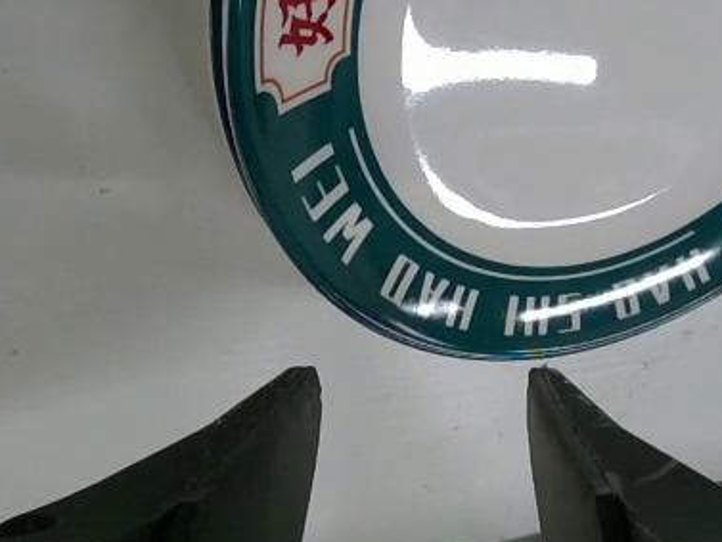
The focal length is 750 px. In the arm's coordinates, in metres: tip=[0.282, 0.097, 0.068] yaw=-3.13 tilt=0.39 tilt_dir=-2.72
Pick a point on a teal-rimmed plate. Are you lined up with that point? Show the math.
Teal-rimmed plate: at (598, 62)
Where the gripper would land: (375, 290)
Gap right in the picture ≈ 0.061 m
Gap up in the picture ≈ 0.037 m
Picture right, in the arm's axes = (cos(yaw), sin(yaw)) = (cos(-3.13), sin(-3.13)) = (-1.000, -0.012)
Picture up, in the arm's axes = (-sin(yaw), cos(yaw)) = (0.012, -1.000)
Move = gap right × picture right + gap up × picture up = 0.061 × (-1.000, -0.012) + 0.037 × (0.012, -1.000) = (-0.061, -0.038) m
New position = tip + move = (0.282, 0.097) + (-0.061, -0.038) = (0.221, 0.059) m
Distance to move = √((-0.061)² + (-0.038)²) = 0.072 m
Lined up (within 0.02 m)? 0.072 ≥ 0.02, so no
